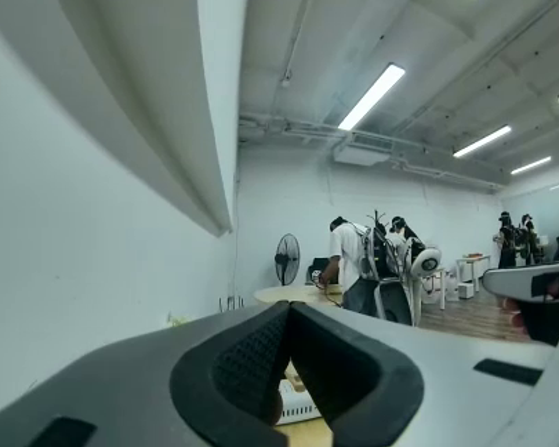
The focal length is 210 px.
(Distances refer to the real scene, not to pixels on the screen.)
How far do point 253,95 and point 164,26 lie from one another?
8.446ft

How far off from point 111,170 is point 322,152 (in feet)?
13.32

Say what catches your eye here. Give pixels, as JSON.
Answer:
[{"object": "stove", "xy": [301, 407]}]

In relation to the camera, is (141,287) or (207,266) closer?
(141,287)

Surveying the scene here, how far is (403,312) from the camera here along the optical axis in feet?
4.21

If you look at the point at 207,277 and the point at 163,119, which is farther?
the point at 207,277

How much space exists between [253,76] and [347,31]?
1142 mm

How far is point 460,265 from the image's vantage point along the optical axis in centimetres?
408.8

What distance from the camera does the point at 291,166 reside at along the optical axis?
3811mm

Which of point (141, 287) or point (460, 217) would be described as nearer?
point (141, 287)

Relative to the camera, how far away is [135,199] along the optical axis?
0.41m

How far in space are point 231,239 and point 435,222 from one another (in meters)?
4.54

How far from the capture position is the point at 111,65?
227 millimetres

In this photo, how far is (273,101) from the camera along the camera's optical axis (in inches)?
97.97

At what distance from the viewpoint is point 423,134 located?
370.0 centimetres

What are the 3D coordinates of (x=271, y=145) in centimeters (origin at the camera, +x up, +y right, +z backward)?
(148.6, -16.1, -378.7)

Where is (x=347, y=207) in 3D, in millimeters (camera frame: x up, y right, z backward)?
(297, 1310, -3907)

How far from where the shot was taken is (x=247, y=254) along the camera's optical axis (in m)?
3.46
